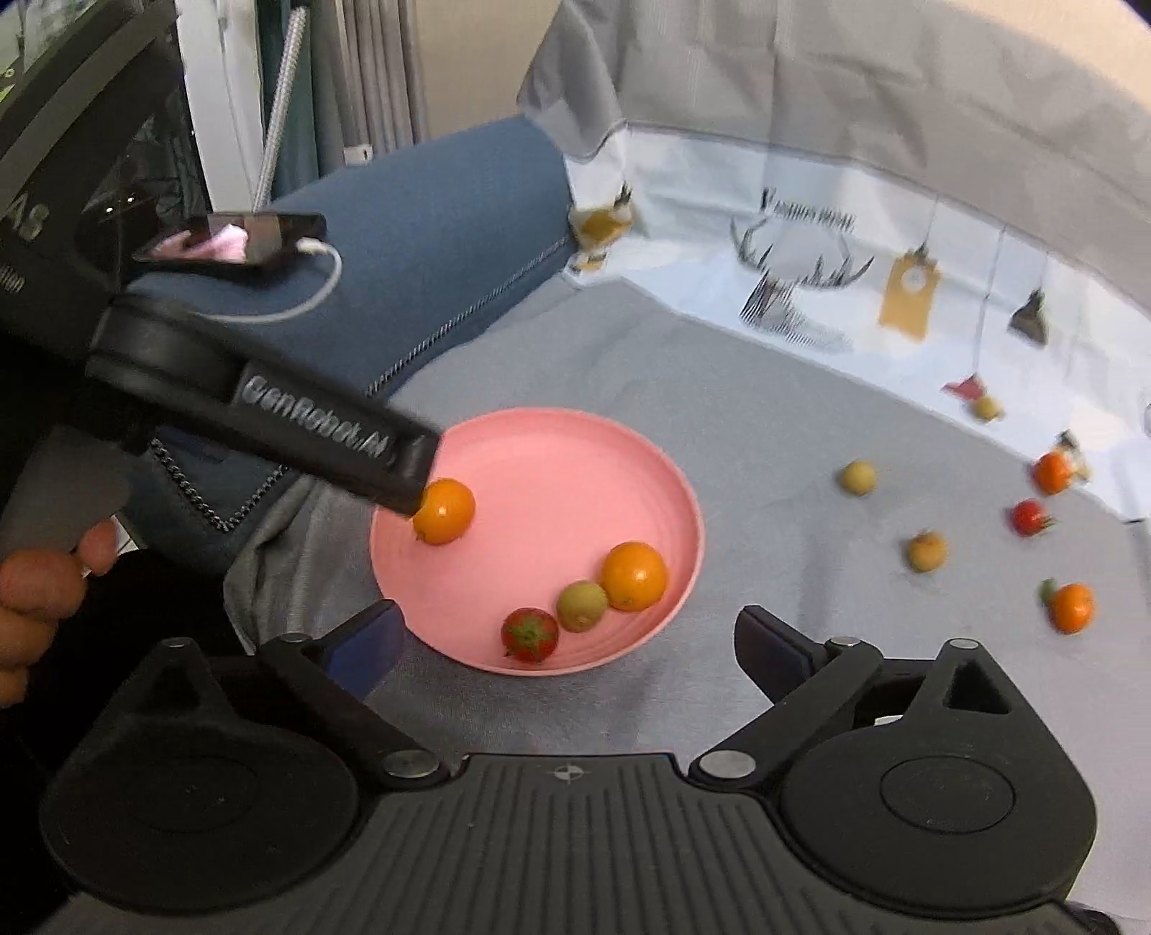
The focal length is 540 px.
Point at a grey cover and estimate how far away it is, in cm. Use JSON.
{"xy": [925, 92], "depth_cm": 38.5}
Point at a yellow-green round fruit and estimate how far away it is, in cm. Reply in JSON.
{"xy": [581, 605], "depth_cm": 28.4}
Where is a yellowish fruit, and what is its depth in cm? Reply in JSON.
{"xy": [929, 546], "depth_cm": 31.4}
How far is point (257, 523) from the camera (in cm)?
30.8
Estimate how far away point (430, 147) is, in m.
0.49
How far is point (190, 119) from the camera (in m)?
0.67
